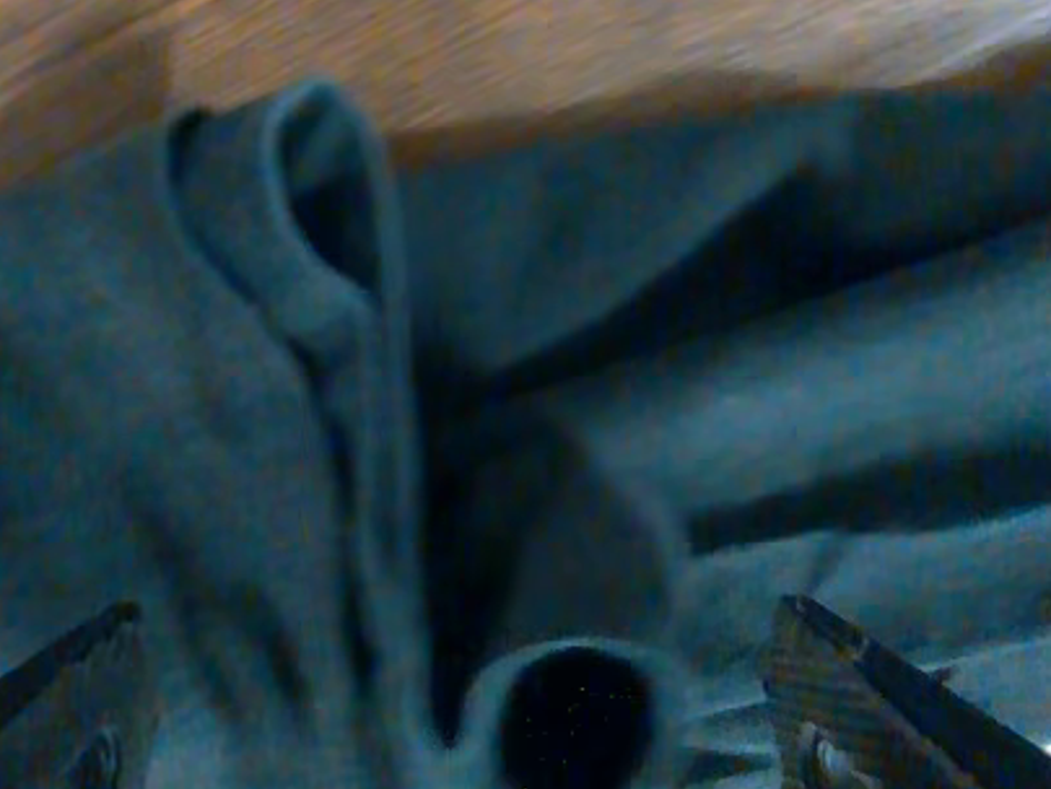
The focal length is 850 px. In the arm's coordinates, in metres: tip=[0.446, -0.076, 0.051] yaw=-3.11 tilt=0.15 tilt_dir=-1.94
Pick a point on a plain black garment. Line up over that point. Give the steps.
Plain black garment: at (455, 424)
Where the gripper would land: (445, 476)
Offset right in the picture ≈ 0.002 m
Offset up in the picture ≈ 0.007 m
Picture right, in the arm's axes = (cos(yaw), sin(yaw)) = (cos(-3.11), sin(-3.11)) = (-1.000, -0.032)
Picture up, in the arm's axes = (-sin(yaw), cos(yaw)) = (0.032, -1.000)
Move = offset right × picture right + offset up × picture up = 0.002 × (-1.000, -0.032) + 0.007 × (0.032, -1.000) = (-0.002, -0.007) m
New position = tip + move = (0.446, -0.076) + (-0.002, -0.007) = (0.444, -0.083) m
Distance to move = √((-0.002)² + (-0.007)²) = 0.007 m
Lined up already (within 0.02 m)? 0.007 < 0.02, so yes
